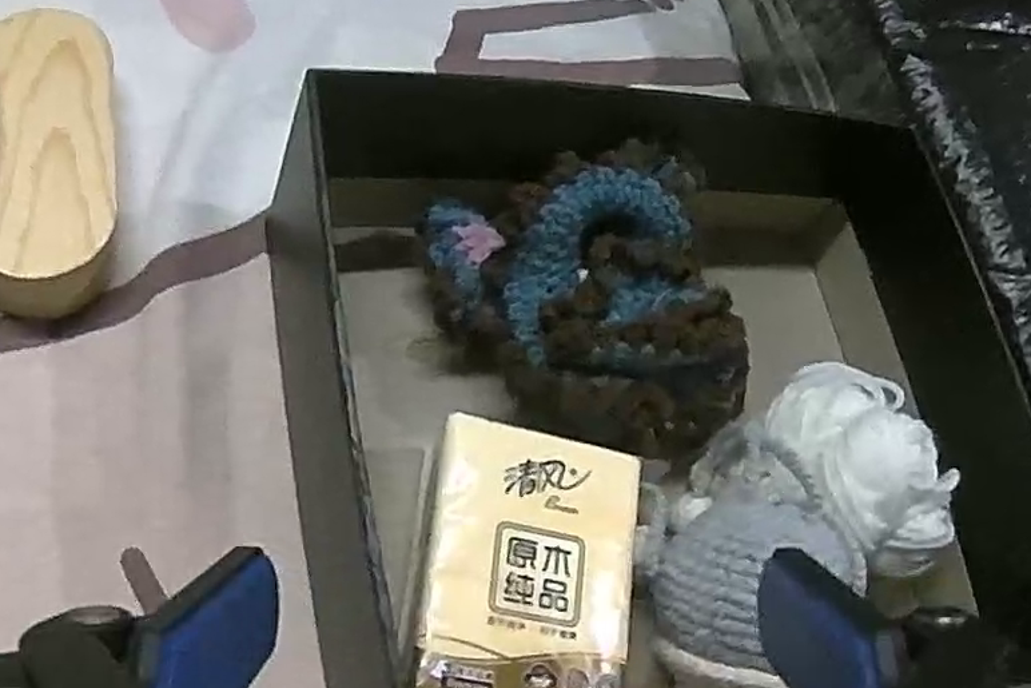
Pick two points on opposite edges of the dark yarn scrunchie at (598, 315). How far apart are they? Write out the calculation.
Physical size ≈ 7.4 cm
Opposite edges: (543, 180), (632, 451)
Apparent size = √((632 - 543)² + (451 - 180)²) = 285 px
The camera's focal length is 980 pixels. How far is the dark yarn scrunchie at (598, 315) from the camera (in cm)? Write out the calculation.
Depth = focal length · physical size / apparent size = 980 · 7.4 / 285 = 25.4 cm
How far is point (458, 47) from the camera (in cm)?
32.6
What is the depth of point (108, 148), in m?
0.242
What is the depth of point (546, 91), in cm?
24.8
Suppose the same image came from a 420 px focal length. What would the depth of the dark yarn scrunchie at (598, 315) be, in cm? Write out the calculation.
Depth = focal length · physical size / apparent size = 420 · 7.4 / 285 = 10.9 cm
